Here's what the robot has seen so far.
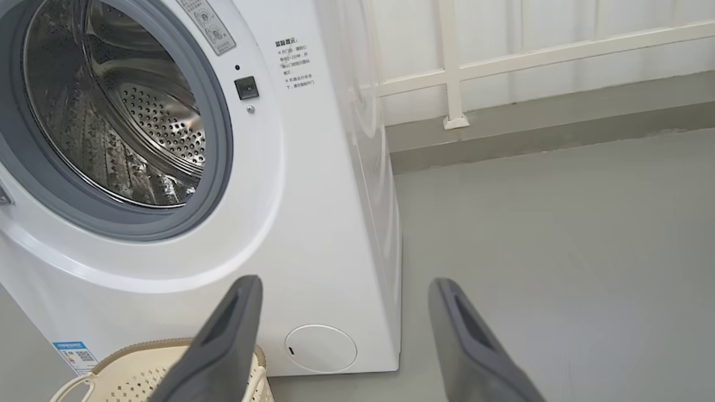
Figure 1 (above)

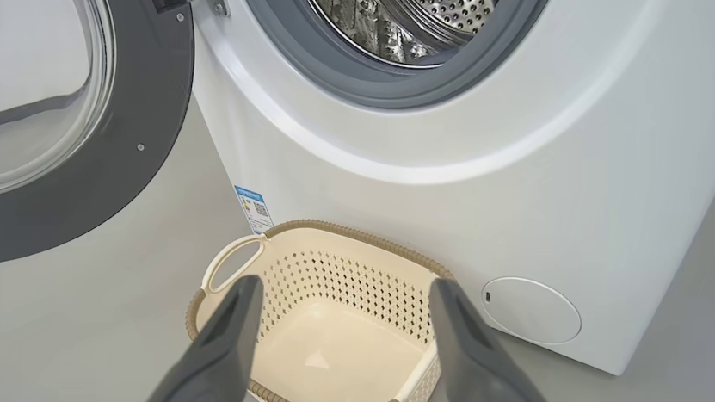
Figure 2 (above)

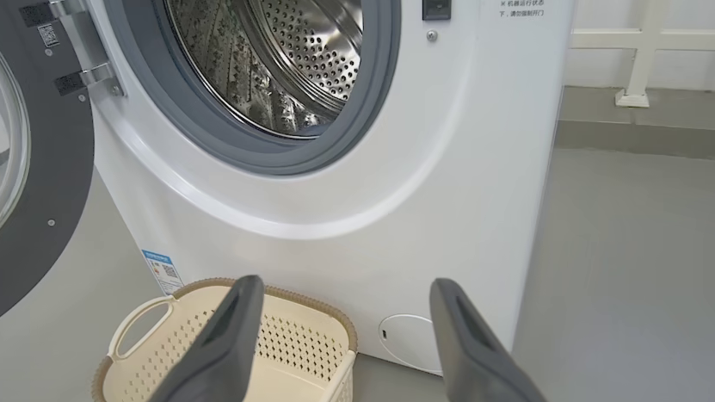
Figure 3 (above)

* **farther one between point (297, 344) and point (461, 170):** Point (297, 344)
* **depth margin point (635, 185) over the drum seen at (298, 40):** 20.5 centimeters
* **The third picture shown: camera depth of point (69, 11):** 43.0 centimeters
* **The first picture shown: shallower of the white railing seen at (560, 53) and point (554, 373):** Point (554, 373)
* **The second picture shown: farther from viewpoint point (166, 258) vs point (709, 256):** Point (166, 258)
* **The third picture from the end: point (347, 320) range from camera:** 55.1 centimeters
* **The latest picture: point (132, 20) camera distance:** 44.0 centimeters
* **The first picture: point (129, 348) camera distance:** 58.8 centimeters
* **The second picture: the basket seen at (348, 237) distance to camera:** 52.1 centimeters
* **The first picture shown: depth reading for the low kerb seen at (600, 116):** 114.8 centimeters
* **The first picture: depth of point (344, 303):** 53.8 centimeters
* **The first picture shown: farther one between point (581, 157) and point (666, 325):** Point (581, 157)
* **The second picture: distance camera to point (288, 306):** 58.9 centimeters
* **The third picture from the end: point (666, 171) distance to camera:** 97.2 centimeters
